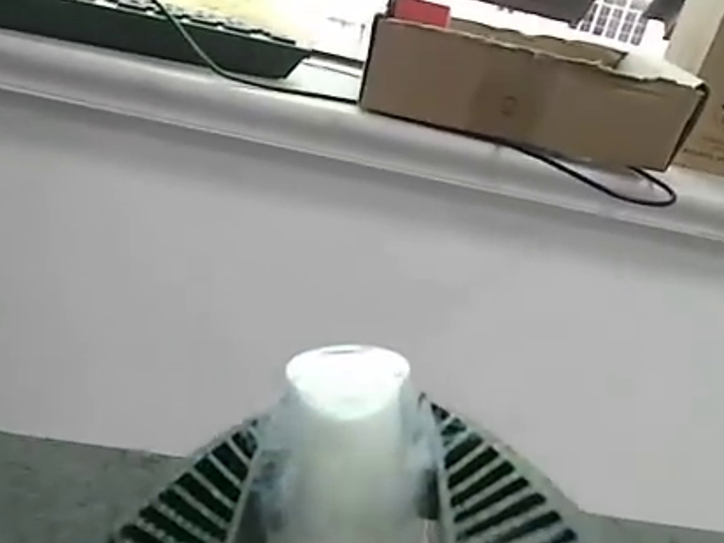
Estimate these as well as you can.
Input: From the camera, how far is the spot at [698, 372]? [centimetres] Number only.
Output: 57
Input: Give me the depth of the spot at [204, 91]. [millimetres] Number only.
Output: 429
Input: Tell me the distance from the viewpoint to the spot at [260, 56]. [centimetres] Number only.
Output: 45
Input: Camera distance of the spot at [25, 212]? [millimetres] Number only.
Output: 473
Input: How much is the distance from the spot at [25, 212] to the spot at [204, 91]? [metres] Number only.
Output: 0.14
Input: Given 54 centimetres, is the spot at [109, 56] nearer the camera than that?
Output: Yes.
